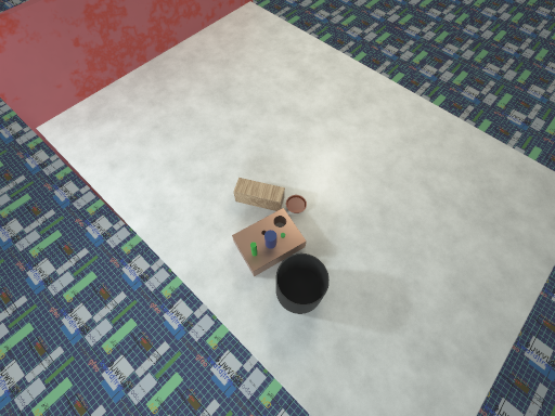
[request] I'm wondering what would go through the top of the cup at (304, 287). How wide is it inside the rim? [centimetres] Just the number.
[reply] 9
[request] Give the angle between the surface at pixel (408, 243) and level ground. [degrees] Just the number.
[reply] 0
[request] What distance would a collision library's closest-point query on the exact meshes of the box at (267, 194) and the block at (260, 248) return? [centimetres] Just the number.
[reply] 1
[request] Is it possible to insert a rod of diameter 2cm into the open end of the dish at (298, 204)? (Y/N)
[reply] Y
